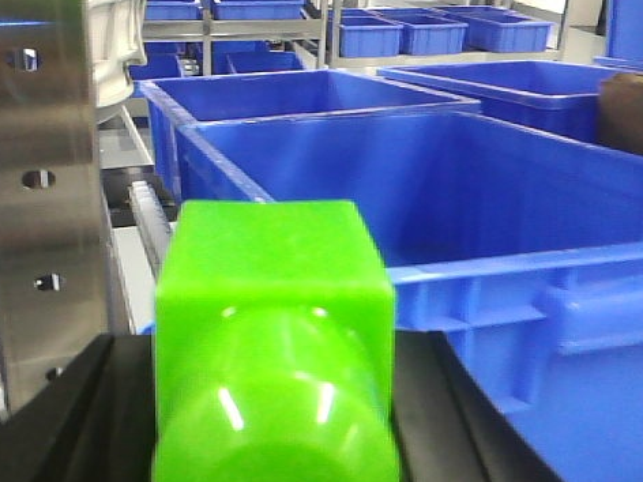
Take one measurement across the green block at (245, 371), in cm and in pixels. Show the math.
Physical size ≈ 3.2 cm
Edge pixels: (155, 371), (391, 371)
Size in pixels = 391 - 155 = 236 px
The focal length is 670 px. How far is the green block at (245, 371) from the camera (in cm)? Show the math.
Depth = focal length × physical size / size in pixels = 670 × 3.2 / 236 = 9.1 cm
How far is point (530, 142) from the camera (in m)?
0.624
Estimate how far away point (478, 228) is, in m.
0.708
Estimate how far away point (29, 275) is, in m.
0.282
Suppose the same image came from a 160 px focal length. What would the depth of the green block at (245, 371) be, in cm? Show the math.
Depth = focal length × physical size / size in pixels = 160 × 3.2 / 236 = 2.2 cm
